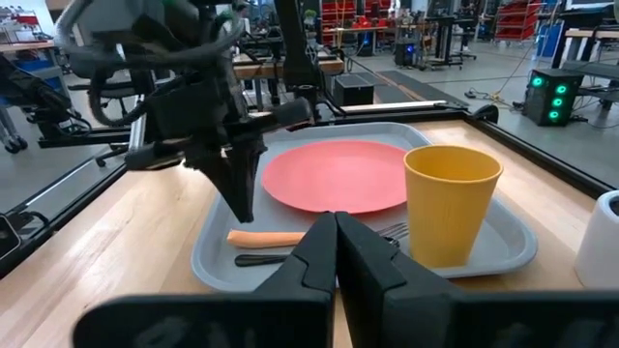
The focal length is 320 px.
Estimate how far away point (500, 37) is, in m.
5.06
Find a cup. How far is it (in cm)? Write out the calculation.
Pixel: (452, 172)
Endpoints: (453, 146), (453, 266)
Apparent span = 266 - 146 = 120 px
Physical span ≈ 11.6 cm
Distance = focal length · physical span / apparent span = 320 · 11.6 / 120 = 30.9 cm
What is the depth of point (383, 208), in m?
0.39
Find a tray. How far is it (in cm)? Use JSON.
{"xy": [506, 243], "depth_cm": 33.2}
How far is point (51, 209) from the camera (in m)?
0.46
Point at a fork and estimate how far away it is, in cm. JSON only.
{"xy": [394, 232], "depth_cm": 36.8}
